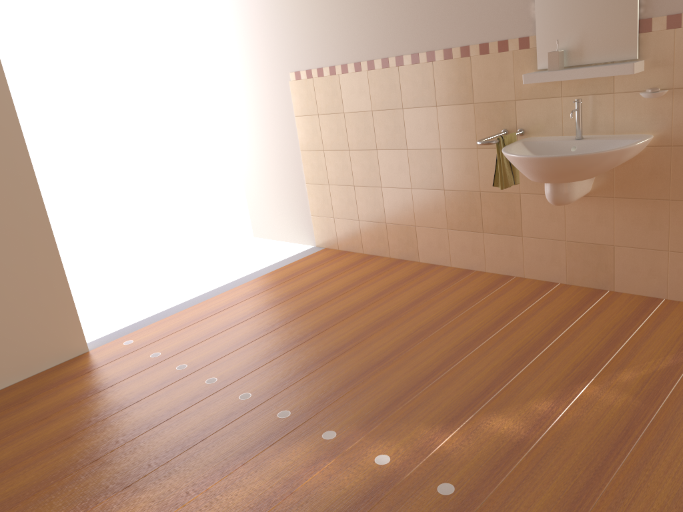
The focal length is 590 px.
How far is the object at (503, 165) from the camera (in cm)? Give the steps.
Edges: (506, 134), (506, 188)
True size ≈ 30.0 cm
Apparent size = 188 − 134 = 54 px
Distance from the camera = focal length × true size ÷ apparent size = 590 × 30.0 ÷ 54 = 327.8 cm
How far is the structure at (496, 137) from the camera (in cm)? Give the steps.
Edges: (476, 143), (522, 129)
True size ≈ 26.8 cm
Apparent size = √((522 − 476)² + (143 − 129)²) = 48 px
Distance from the camera = focal length × true size ÷ apparent size = 590 × 26.8 ÷ 48 = 329.4 cm
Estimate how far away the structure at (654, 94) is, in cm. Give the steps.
Edges: (639, 93), (668, 91)
True size ≈ 13.4 cm
Apparent size = √((668 − 639)² + (93 − 91)²) = 29 px
Distance from the camera = focal length × true size ÷ apparent size = 590 × 13.4 ÷ 29 = 272.6 cm
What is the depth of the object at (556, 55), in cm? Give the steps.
Edges: (556, 40), (556, 70)
True size ≈ 15.3 cm
Apparent size = 70 − 40 = 30 px
Distance from the camera = focal length × true size ÷ apparent size = 590 × 15.3 ÷ 30 = 300.9 cm
